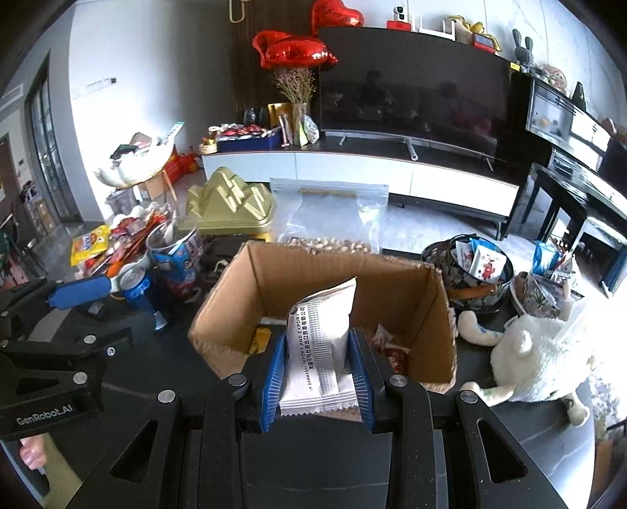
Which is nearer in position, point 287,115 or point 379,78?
point 379,78

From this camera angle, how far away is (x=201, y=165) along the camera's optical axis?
225.5cm

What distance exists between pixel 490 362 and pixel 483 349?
29 mm

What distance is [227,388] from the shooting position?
0.073 m

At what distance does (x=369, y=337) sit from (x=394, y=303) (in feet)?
0.231

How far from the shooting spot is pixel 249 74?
1.201m

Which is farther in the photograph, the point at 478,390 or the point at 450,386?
the point at 478,390

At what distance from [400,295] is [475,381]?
195 millimetres

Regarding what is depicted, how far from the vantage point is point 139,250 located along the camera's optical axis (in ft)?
1.171

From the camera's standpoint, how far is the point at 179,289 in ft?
1.229

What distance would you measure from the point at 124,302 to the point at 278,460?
459 millimetres

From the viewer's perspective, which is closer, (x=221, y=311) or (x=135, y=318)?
(x=135, y=318)

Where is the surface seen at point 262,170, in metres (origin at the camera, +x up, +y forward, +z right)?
(0.583, 1.314, -0.322)

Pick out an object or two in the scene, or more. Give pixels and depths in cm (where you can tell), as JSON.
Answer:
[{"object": "white snack packet", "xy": [321, 336], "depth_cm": 10.9}, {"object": "white plush toy", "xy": [537, 360]}, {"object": "open cardboard box", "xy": [412, 290], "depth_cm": 28.2}]

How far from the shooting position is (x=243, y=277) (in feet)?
0.968

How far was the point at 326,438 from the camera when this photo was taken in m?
0.249

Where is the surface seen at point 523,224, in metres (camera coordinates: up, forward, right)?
(0.326, 1.226, 1.460)

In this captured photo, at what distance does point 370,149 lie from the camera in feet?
3.920
